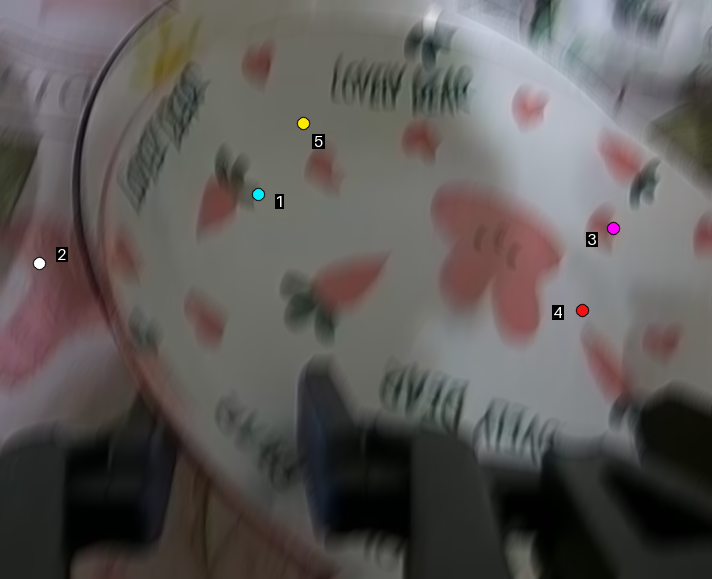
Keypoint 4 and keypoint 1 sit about 4 in from each other.
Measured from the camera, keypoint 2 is 9 in away.
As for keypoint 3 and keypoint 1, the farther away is keypoint 3.
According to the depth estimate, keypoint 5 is 9 in from the camera.
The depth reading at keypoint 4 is 9 in.
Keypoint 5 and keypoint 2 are 3 in apart.
